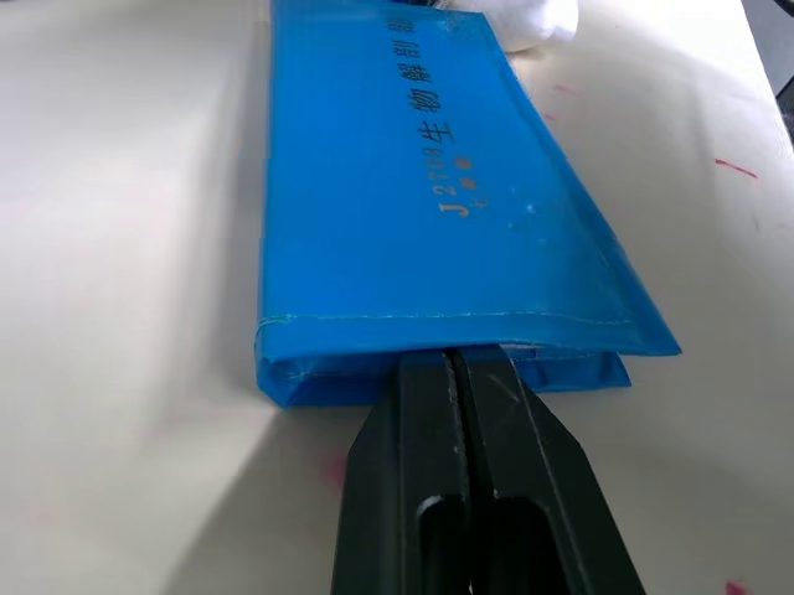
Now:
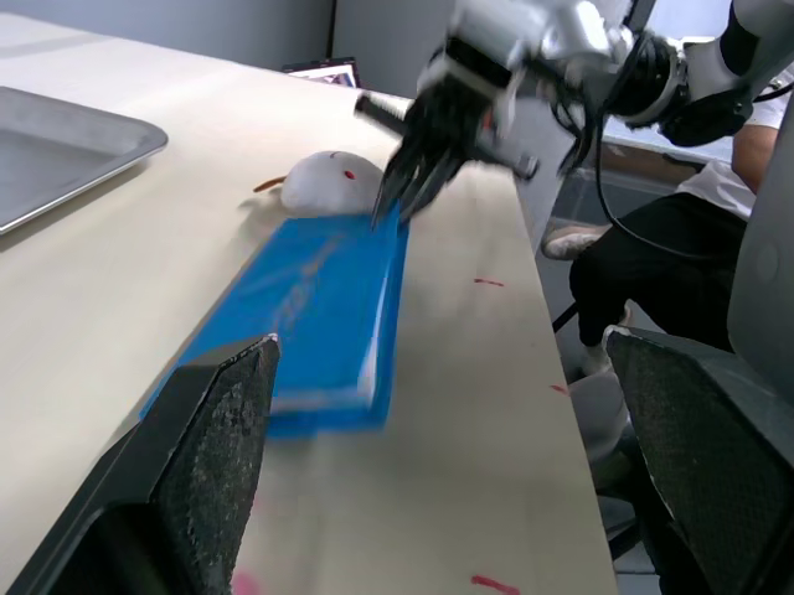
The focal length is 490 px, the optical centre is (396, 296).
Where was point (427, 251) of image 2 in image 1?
[644, 111]
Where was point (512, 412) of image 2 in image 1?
[776, 342]
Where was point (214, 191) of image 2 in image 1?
out of view
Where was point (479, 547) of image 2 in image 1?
[732, 530]
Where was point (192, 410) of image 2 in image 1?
on the gripper
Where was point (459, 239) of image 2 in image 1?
[687, 110]
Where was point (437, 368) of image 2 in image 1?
[662, 253]
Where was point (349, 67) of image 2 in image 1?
out of view
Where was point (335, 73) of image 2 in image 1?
out of view
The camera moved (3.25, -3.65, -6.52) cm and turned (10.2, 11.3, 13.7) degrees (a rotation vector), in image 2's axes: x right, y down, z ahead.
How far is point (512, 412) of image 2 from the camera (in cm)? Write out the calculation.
Same point in image 1: (776, 342)
Lens distortion: too large to triangulate
Depth by eye ≈ 22.5 cm
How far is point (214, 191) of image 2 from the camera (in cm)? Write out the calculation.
Same point in image 1: out of view, so can't triangulate
Depth by eye ≈ 35.9 cm
